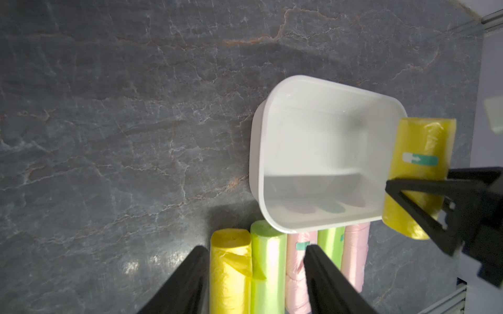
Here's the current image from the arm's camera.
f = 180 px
**Question:** If someone blew on the yellow roll at (x=425, y=136) from the side facing the middle of the photo, which way would it drift in the image, left or right?
**Answer:** Right

**Question:** Say the yellow roll at (x=425, y=136) is blown leftward. Does it drift toward the middle or the edge of the image?
**Answer:** The middle

